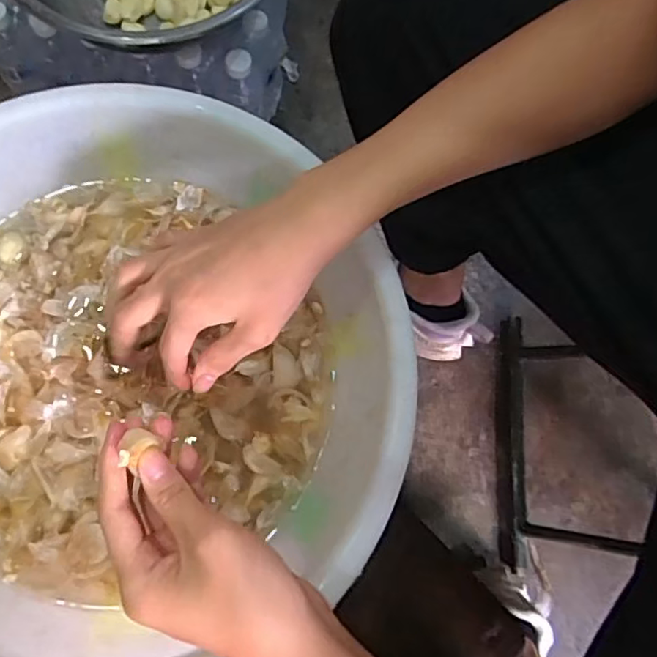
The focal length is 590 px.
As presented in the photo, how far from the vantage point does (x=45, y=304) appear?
43.7 cm

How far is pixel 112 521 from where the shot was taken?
0.30 metres

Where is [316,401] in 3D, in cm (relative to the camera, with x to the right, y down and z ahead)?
(-1.3, 5.3, 46.3)

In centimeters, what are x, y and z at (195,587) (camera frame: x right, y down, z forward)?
(-6.4, 11.8, 28.3)

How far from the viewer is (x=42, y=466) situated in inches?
16.44

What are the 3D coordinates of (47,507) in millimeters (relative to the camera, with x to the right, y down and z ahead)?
(-203, 127, 416)

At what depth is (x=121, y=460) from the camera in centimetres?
30.3

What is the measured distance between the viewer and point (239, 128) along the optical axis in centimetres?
41.1

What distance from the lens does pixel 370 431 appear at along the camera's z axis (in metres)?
0.41

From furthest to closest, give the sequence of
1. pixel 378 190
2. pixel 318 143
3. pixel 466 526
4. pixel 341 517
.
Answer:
pixel 318 143 > pixel 466 526 > pixel 341 517 > pixel 378 190

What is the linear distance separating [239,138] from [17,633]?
355 mm

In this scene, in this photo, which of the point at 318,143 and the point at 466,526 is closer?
the point at 466,526

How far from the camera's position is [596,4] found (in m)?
0.33

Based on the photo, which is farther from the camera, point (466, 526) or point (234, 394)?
point (466, 526)

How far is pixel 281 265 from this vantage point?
0.33m

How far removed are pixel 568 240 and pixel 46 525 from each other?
411mm

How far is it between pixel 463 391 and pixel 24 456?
1.946ft

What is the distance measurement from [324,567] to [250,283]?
175mm

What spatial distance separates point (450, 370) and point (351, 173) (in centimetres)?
56.0

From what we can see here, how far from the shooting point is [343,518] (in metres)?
0.39

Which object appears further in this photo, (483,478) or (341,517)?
(483,478)

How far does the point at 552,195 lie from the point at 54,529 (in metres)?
0.41

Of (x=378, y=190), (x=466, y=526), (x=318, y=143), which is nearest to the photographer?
(x=378, y=190)
